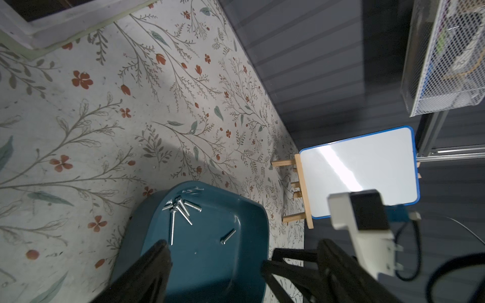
[request] In gripper-forward terms, how far away is the small wooden easel at (302, 194) from the tips? No need to be exact.
[reply] 319 millimeters
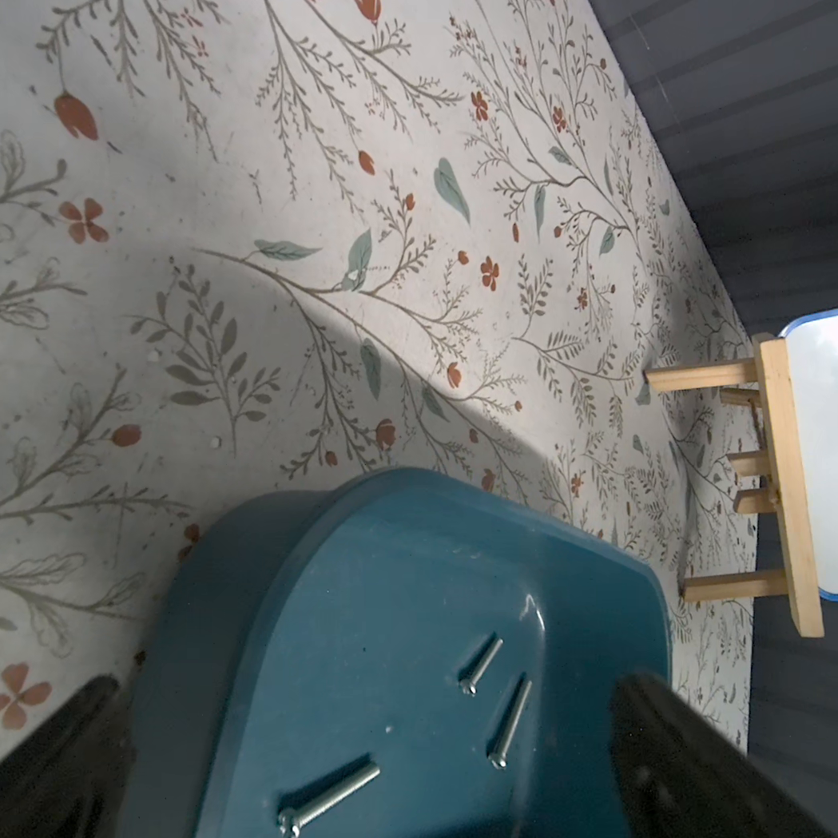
[request] In gripper-forward terms, how far away is the easel at (773, 466) from the tips? No need to be exact.
[reply] 258 millimeters
